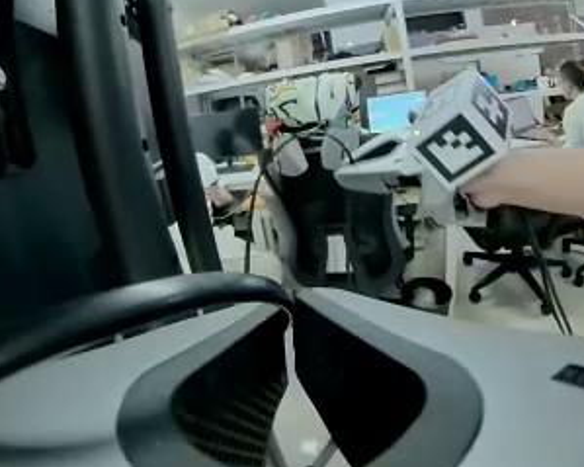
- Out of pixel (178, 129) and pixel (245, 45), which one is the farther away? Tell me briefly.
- Farther: pixel (245, 45)
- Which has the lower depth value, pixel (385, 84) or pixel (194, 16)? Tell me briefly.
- Closer: pixel (385, 84)
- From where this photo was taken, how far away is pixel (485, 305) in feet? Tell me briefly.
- Roughly 5.1 ft from the viewpoint.
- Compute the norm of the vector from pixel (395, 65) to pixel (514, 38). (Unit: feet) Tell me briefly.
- Roughly 3.6 ft.
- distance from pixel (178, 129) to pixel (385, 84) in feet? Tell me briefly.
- 7.0 ft or so.
